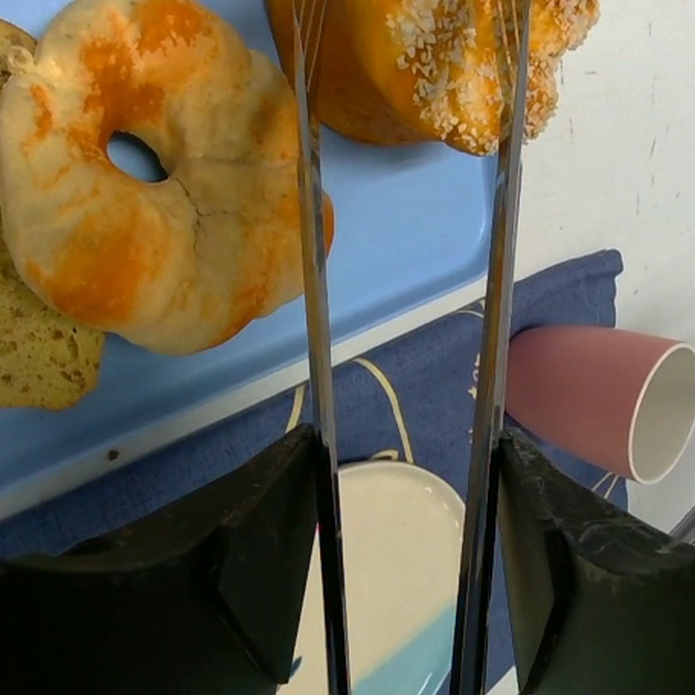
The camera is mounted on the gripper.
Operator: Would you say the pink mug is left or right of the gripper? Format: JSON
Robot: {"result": "right"}
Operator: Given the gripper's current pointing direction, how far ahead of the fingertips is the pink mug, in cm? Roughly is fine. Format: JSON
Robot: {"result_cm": 11}
